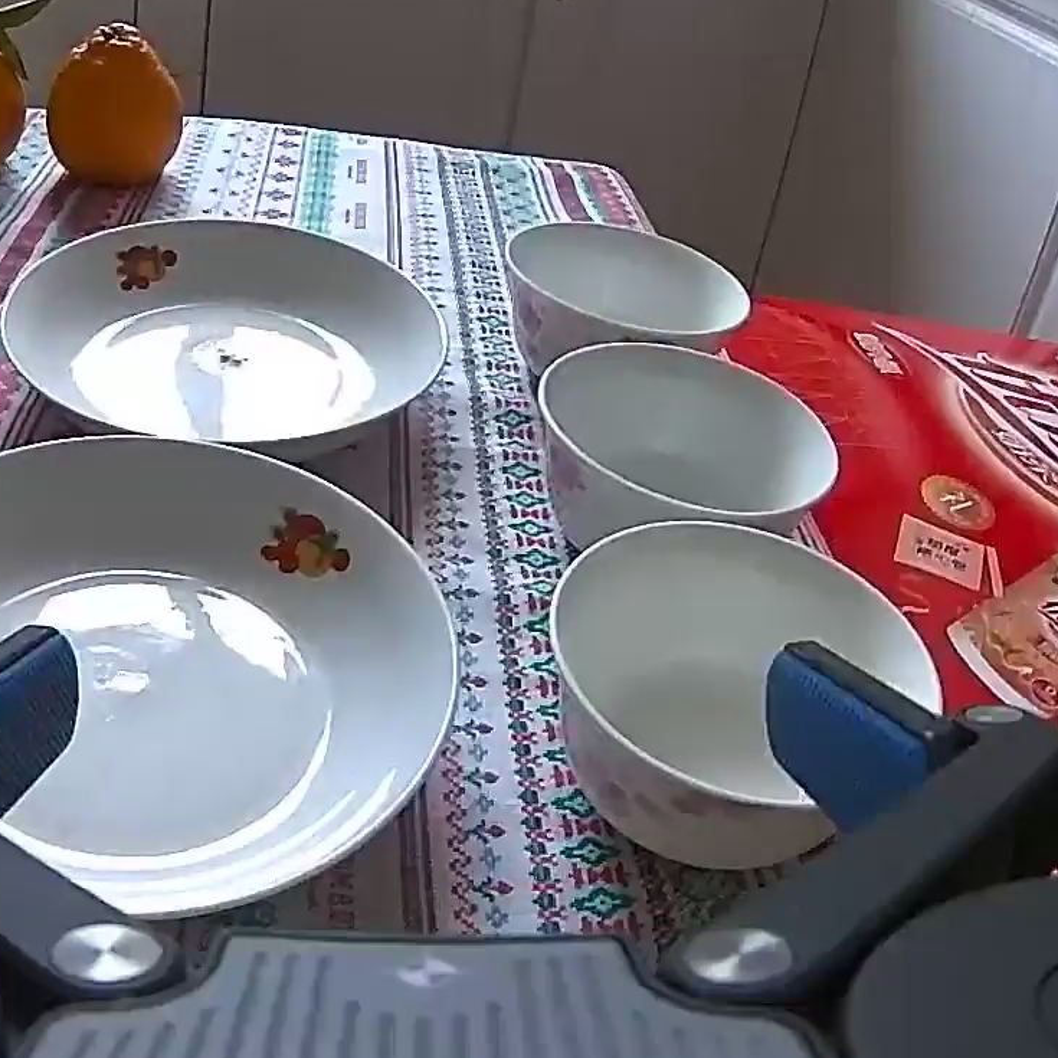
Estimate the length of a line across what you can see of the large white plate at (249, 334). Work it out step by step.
Physical span ≈ 17.9 cm
Edges: (7, 299), (441, 364)
Span in pixels = √((441 − 7)² + (364 − 299)²) = 439 px
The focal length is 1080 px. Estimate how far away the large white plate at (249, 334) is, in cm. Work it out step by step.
Depth = focal length × physical span / span in pixels = 1080 × 17.9 / 439 = 44.0 cm
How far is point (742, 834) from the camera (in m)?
0.23
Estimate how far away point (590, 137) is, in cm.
129.4
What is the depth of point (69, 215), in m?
0.55
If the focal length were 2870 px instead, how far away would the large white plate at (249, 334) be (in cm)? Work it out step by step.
Depth = focal length × physical span / span in pixels = 2870 × 17.9 / 439 = 117.0 cm
